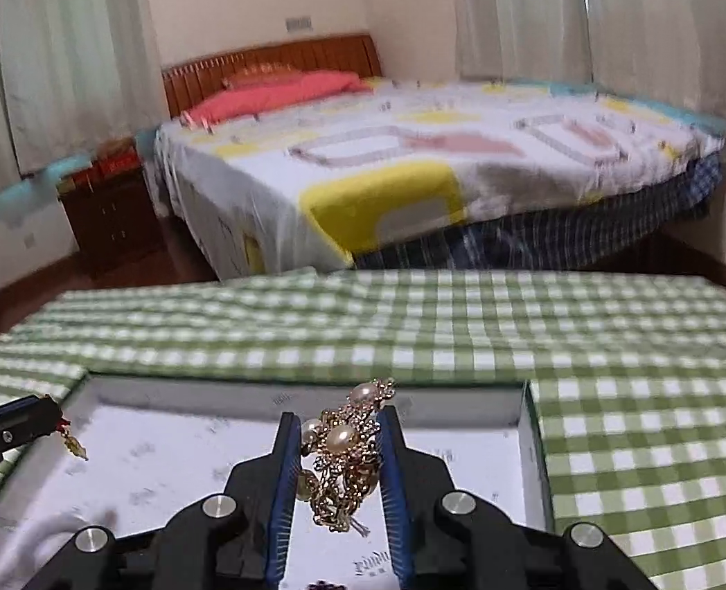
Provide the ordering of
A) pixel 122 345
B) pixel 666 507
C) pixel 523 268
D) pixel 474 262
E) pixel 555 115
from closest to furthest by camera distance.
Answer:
pixel 666 507 → pixel 122 345 → pixel 474 262 → pixel 523 268 → pixel 555 115

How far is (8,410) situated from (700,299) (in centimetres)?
57.1

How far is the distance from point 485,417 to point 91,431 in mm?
287

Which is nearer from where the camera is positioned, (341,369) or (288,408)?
(288,408)

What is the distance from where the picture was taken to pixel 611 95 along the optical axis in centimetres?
126.1

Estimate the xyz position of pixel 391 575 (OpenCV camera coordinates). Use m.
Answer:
(0.016, 0.131, 0.168)

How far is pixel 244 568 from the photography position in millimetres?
59

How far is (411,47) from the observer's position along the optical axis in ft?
7.219

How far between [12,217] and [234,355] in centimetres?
239.1

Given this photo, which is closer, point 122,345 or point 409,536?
point 409,536

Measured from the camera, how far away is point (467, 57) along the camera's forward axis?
179.4 cm

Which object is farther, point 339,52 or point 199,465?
point 339,52

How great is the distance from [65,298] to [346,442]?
62.6 cm

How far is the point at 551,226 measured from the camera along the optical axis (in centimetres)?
65.7

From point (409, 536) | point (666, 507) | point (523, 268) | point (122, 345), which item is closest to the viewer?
point (409, 536)

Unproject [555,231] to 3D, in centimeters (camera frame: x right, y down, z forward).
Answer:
(33.1, -11.1, 67.1)

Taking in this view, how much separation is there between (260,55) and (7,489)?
8.316 feet

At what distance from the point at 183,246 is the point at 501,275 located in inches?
74.69

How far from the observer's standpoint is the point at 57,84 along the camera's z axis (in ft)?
5.199

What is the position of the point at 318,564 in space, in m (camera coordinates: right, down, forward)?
(-0.020, 0.131, 0.177)

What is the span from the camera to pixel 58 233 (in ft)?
6.396

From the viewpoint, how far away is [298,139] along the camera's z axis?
0.803 meters

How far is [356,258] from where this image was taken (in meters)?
0.496
